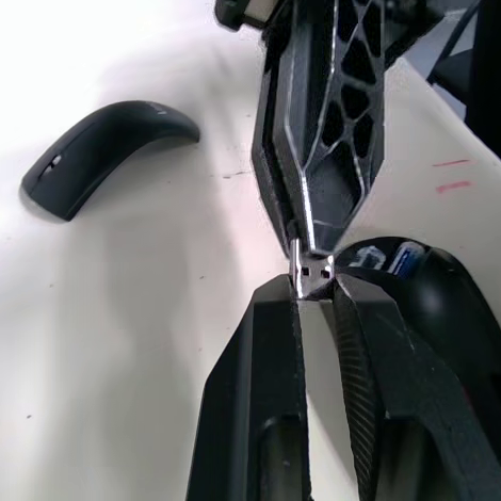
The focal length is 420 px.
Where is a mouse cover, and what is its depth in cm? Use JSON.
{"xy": [108, 157], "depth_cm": 25.1}
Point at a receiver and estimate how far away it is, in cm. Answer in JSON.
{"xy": [312, 273], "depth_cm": 9.6}
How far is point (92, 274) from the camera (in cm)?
21.5
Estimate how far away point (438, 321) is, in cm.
15.5
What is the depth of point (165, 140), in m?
0.288
